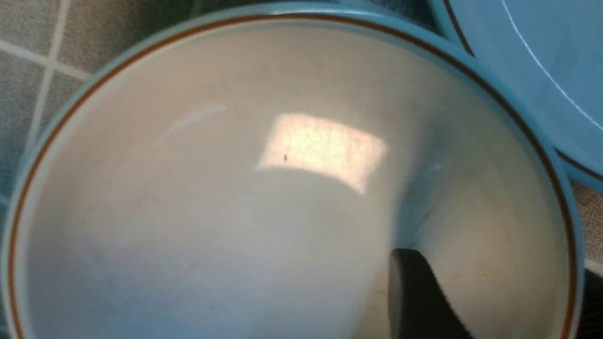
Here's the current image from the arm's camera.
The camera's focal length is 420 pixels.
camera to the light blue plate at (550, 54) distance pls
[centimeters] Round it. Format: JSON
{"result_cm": 11}

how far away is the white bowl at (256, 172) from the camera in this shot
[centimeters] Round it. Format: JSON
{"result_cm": 12}

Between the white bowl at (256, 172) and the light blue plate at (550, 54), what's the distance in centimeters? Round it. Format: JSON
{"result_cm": 8}

